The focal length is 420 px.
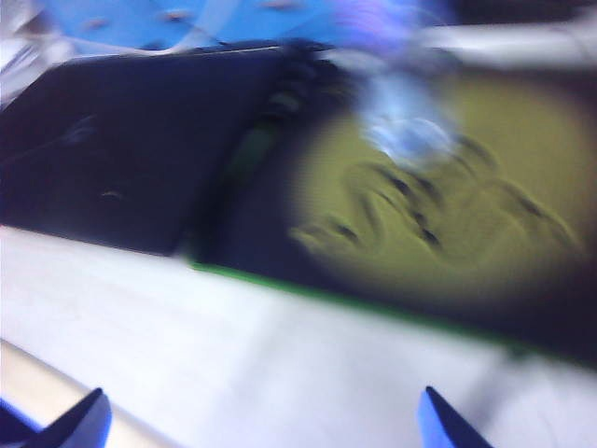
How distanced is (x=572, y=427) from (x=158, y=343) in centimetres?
28.8

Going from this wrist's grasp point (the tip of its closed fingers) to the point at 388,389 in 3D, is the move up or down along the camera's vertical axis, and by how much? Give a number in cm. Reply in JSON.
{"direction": "down", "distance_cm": 7.0}

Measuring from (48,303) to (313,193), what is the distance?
27.3 cm

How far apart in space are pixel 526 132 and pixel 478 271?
0.395ft

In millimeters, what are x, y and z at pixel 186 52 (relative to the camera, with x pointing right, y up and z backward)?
(-136, 196, -492)

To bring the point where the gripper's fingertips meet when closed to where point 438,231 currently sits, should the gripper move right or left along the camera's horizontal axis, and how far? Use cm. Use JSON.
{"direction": "right", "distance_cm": 9.3}

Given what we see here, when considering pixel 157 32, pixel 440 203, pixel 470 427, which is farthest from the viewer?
pixel 157 32

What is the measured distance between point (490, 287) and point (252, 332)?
0.582ft

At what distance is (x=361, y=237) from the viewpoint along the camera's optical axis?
279mm

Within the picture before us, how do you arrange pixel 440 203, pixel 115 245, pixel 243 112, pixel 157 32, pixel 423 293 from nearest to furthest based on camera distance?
1. pixel 423 293
2. pixel 440 203
3. pixel 115 245
4. pixel 243 112
5. pixel 157 32

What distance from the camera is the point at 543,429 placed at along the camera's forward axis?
0.782 ft

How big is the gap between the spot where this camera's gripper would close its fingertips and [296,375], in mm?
212

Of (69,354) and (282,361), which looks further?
(69,354)

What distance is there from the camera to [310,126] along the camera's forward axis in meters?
0.37

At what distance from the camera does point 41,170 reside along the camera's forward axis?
16.05 inches

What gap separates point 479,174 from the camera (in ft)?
0.93

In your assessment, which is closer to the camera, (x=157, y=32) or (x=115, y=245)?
(x=115, y=245)

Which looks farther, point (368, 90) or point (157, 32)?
point (157, 32)

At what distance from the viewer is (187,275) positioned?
1.246ft

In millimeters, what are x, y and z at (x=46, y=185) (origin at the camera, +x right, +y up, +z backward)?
(-235, 34, -388)

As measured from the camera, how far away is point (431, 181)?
0.961 feet

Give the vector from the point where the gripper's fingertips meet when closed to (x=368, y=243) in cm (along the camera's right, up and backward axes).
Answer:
(5.1, 2.4, -17.9)

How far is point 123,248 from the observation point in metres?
0.32

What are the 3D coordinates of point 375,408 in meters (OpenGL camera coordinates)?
(0.045, -0.117, -0.269)

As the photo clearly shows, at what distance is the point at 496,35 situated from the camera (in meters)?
0.38

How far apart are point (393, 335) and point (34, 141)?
1.352 feet

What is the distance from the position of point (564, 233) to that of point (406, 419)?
14.3 centimetres
